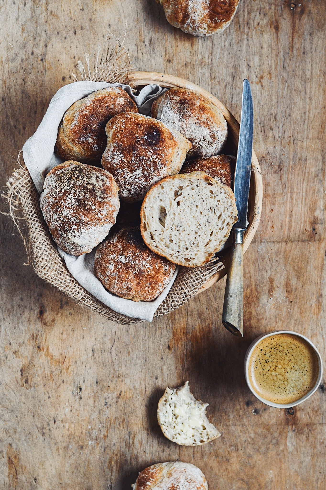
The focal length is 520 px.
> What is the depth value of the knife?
19.8 in.
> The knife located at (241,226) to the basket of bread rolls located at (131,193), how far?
4.4 in.
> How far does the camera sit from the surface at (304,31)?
22.8 in.
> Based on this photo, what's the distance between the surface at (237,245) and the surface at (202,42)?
9.6 in.
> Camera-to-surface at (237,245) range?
19.4 in.
